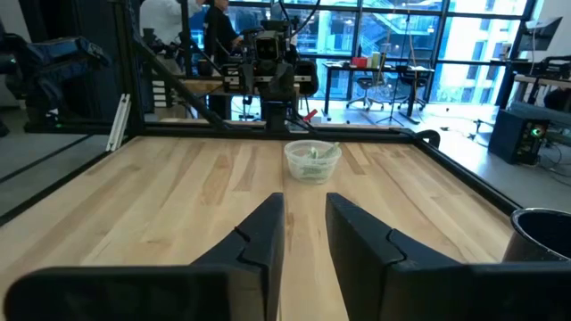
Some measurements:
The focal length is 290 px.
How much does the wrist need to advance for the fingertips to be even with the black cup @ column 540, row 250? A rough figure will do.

11 cm

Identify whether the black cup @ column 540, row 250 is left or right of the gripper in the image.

right

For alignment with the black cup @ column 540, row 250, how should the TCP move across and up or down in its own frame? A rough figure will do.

21 cm right, 10 cm down

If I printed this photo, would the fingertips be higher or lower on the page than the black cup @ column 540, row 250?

higher

